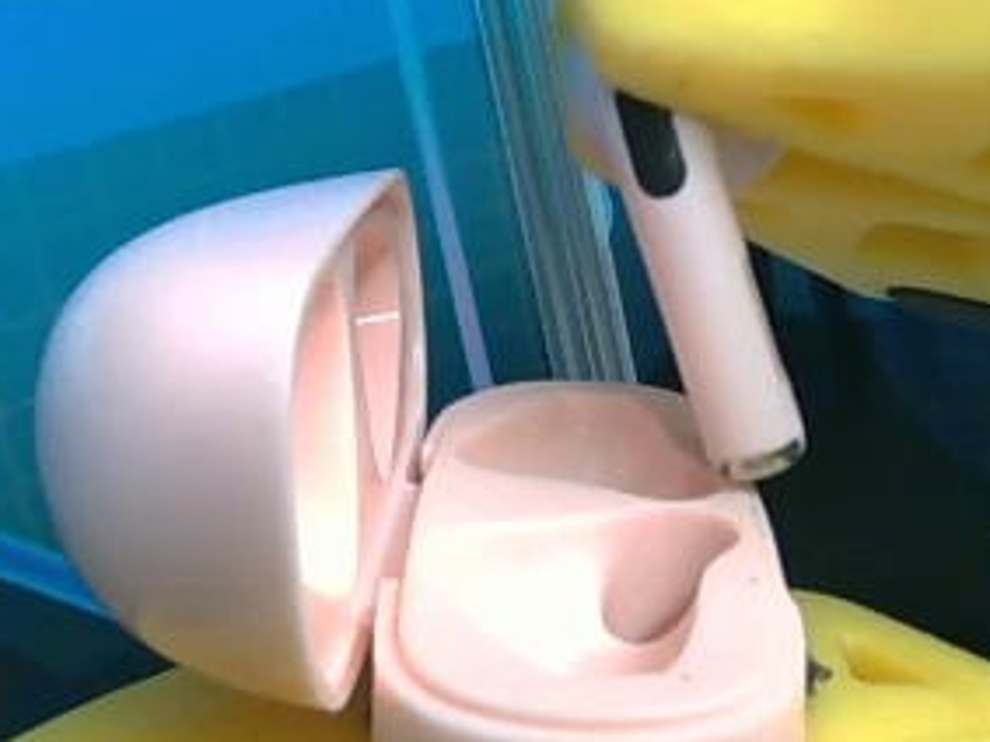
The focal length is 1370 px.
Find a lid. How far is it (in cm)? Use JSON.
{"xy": [236, 362], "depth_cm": 7.0}
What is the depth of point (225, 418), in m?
0.069
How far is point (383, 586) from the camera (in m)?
0.076
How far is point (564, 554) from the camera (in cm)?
7.9
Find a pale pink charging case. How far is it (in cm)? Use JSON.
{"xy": [578, 614], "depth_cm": 7.6}
